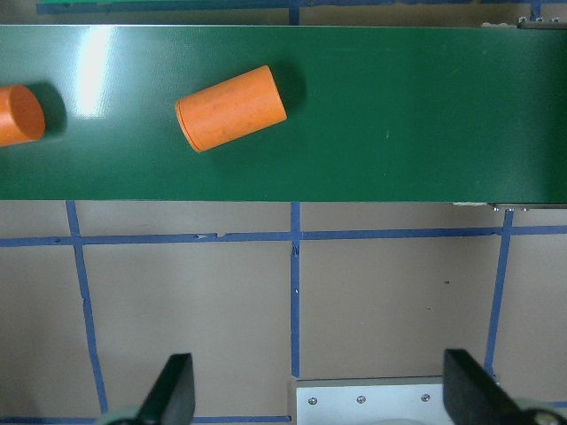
### What distance separates point <381, 168> from the camera? (Unit: centimeters) Answer in JSON.
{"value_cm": 36.6}

### please estimate depth for point <272, 251>
(Unit: centimeters) Answer in JSON.
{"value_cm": 46.4}

### Need depth of point <404, 341> from the camera. (Unit: centimeters) Answer in JSON.
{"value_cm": 49.8}

### Along the viewing direction, how far away is point <53, 289>? (Unit: centimeters) Answer in JSON.
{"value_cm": 47.4}

### Is the separation between point <513, 274> and the camera under 90 cm? Answer in JSON.
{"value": true}

### Next: depth of point <238, 302> minus depth of point <423, 119>. (Unit: centimeters) Answer in JSON.
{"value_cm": 12.4}

### How far is point <513, 274> away from point <238, 302>? (Unit: centimeters) Answer in JSON.
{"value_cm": 32.2}

### I need the actual distance from point <272, 251> to point <423, 119>, not the on-screen one. (Unit: centimeters) Answer in JSON.
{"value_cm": 21.4}

